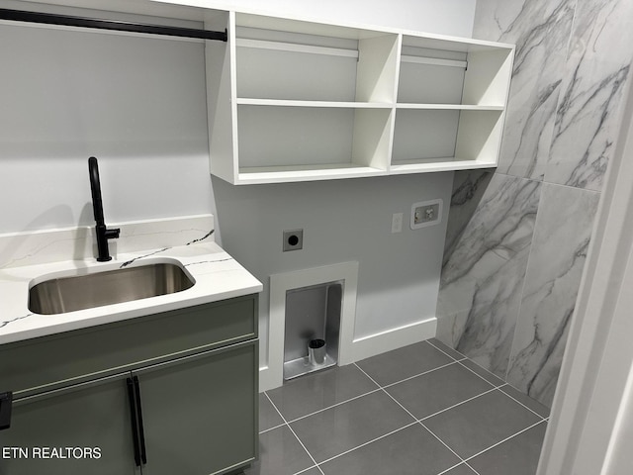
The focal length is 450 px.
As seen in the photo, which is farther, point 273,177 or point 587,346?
point 273,177

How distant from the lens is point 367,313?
2703 mm

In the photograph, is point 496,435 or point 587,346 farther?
point 496,435

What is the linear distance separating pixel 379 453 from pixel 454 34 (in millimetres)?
2151

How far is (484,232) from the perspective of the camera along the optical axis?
2.59 metres

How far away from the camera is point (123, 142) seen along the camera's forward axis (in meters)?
1.78

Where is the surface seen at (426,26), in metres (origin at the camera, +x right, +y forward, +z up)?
(0.56, 2.30, 1.08)

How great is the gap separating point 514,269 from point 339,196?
103 centimetres

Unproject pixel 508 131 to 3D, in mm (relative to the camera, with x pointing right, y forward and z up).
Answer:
(1019, 2379, 563)

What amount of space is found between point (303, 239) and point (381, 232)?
20.1 inches

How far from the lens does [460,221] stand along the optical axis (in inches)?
108

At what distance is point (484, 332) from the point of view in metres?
2.67

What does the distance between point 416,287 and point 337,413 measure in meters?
0.97

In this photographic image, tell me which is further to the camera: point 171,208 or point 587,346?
point 171,208

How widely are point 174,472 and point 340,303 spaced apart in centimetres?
123

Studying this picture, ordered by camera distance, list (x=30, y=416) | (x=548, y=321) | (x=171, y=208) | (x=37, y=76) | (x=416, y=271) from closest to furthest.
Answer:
(x=30, y=416), (x=37, y=76), (x=171, y=208), (x=548, y=321), (x=416, y=271)

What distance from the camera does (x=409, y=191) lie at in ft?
8.51

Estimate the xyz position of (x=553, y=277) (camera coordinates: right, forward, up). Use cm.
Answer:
(119, 225, -20)

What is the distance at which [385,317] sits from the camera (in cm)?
279

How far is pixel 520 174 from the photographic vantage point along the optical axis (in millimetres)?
2340

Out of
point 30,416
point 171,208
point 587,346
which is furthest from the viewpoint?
point 171,208

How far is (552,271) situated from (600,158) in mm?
590

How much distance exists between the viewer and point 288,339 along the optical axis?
2.60 m
